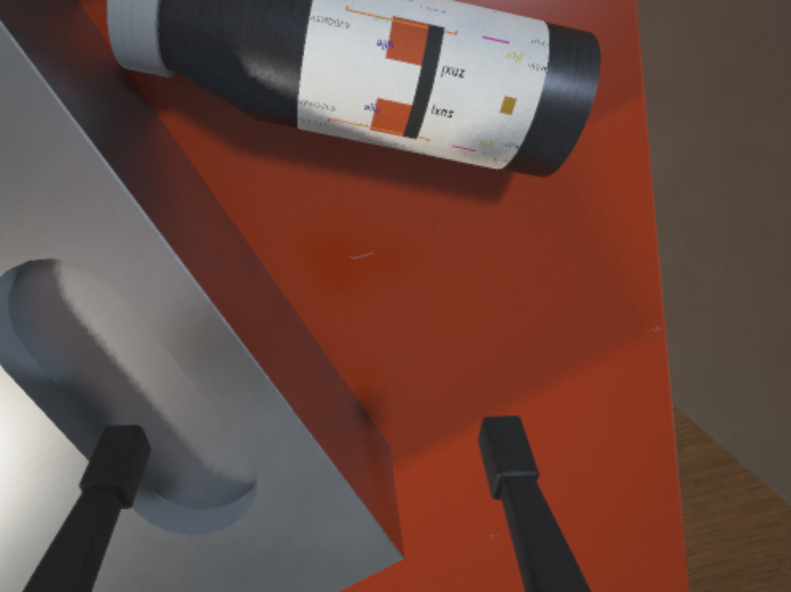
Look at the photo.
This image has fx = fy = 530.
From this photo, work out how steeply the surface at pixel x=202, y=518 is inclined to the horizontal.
~89°

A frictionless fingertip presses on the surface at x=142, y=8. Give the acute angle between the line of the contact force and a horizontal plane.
~86°

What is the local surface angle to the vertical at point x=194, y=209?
~0°

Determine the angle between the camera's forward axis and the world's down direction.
~19°

